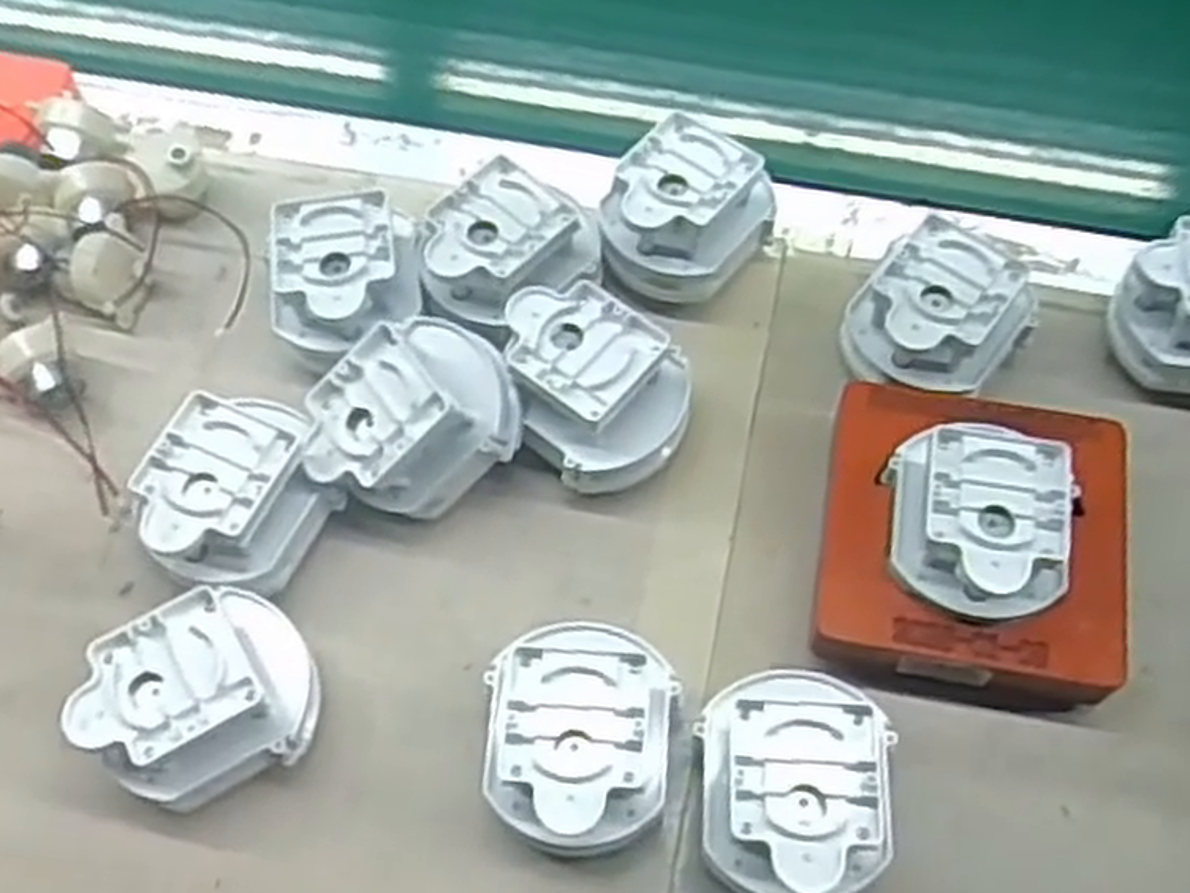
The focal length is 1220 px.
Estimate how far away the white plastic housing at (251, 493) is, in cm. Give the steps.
Edges: (297, 410), (174, 578)
Real size ≈ 7.3 cm
Apparent size = √((297 - 174)² + (578 - 410)²) = 208 px
Depth = focal length · real size / apparent size = 1220 · 7.3 / 208 = 42.8 cm
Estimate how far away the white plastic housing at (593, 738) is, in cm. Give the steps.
Edges: (580, 621), (580, 857)
Real size ≈ 7.5 cm
Apparent size = 857 - 621 = 236 px
Depth = focal length · real size / apparent size = 1220 · 7.5 / 236 = 38.8 cm
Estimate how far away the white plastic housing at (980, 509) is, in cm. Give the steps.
Edges: (880, 482), (1077, 484)
Real size ≈ 6.5 cm
Apparent size = √((1077 - 880)² + (484 - 482)²) = 197 px
Depth = focal length · real size / apparent size = 1220 · 6.5 / 197 = 40.3 cm
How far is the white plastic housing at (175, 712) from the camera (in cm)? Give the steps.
Edges: (68, 744), (297, 628)
Real size ≈ 8.4 cm
Apparent size = √((297 - 68)² + (744 - 628)²) = 257 px
Depth = focal length · real size / apparent size = 1220 · 8.4 / 257 = 39.9 cm
